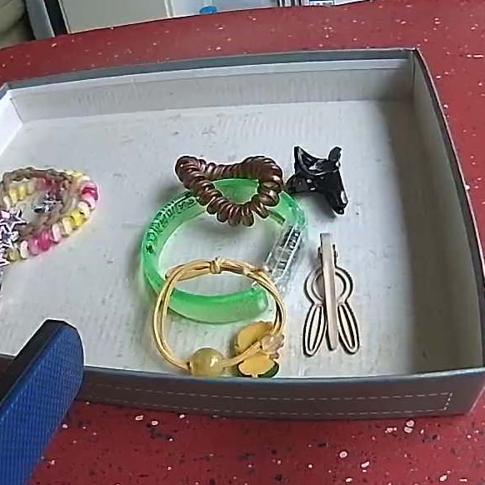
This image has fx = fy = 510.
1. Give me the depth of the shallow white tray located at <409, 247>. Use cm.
22.5 cm
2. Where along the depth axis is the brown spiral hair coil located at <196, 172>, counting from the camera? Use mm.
239 mm
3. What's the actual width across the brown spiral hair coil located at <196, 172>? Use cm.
4.4 cm
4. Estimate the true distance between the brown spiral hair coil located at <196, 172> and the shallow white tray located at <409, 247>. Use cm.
10.4 cm
